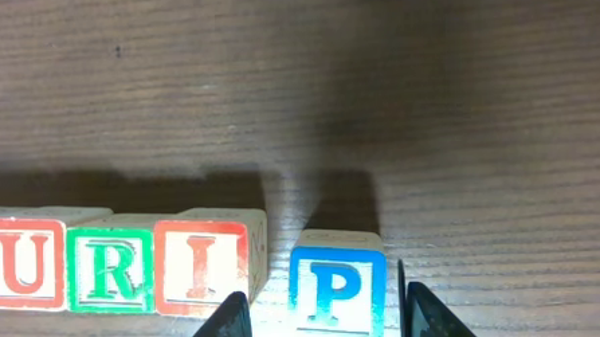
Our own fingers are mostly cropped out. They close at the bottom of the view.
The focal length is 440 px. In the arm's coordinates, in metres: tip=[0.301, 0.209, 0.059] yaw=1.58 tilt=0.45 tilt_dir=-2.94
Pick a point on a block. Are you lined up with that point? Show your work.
Block: at (338, 265)
Spot straight below the gripper: (329, 286)
Gap right in the picture ≈ 0.002 m
Gap up in the picture ≈ 0.006 m
Picture right, in the arm's axes = (cos(yaw), sin(yaw)) = (cos(1.58), sin(1.58)) = (-0.009, 1.000)
Picture up, in the arm's axes = (-sin(yaw), cos(yaw)) = (-1.000, -0.009)
Move = gap right · picture right + gap up · picture up = 0.002 · (-0.009, 1.000) + 0.006 · (-1.000, -0.009) = (-0.006, 0.002) m
Target = tip + move = (0.301, 0.209) + (-0.006, 0.002) = (0.295, 0.211) m
Length of the move = √((-0.006)² + 0.002²) = 0.006 m
Lined up (within 0.02 m)? 0.006 < 0.02, so yes
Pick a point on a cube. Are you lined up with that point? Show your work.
Cube: at (22, 236)
Spot straight below the gripper: (329, 286)
Gap right in the picture ≈ -0.101 m
Gap up in the picture ≈ 0.013 m
Picture right, in the arm's axes = (cos(yaw), sin(yaw)) = (cos(1.58), sin(1.58)) = (-0.009, 1.000)
Picture up, in the arm's axes = (-sin(yaw), cos(yaw)) = (-1.000, -0.009)
Move = gap right · picture right + gap up · picture up = -0.101 · (-0.009, 1.000) + 0.013 · (-1.000, -0.009) = (-0.012, -0.101) m
Target = tip + move = (0.301, 0.209) + (-0.012, -0.101) = (0.289, 0.108) m
Length of the move = √((-0.012)² + (-0.101)²) = 0.102 m
Lined up (within 0.02 m)? 0.102 ≥ 0.02, so no
